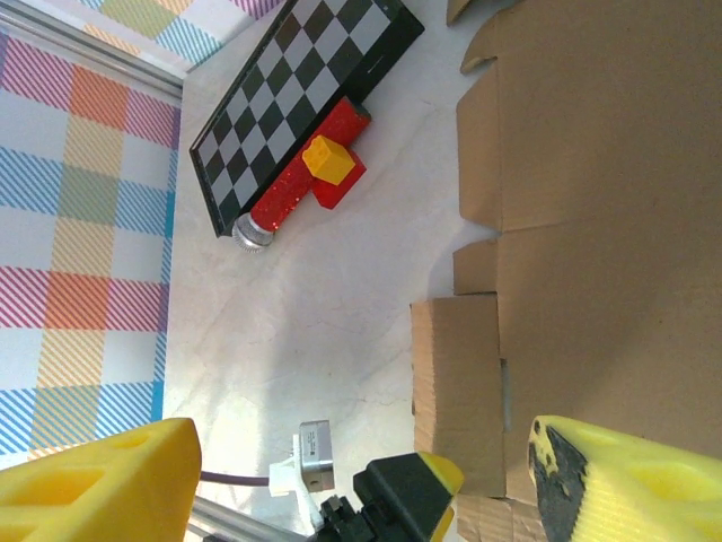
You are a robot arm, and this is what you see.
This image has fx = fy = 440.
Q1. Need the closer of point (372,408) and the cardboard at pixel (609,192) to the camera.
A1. cardboard at pixel (609,192)

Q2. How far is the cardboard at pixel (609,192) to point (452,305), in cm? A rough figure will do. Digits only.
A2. 15

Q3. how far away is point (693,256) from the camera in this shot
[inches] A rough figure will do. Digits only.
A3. 11

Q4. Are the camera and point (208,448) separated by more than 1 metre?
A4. no

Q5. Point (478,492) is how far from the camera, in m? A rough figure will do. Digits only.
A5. 0.35

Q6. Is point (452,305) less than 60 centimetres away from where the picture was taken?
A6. yes

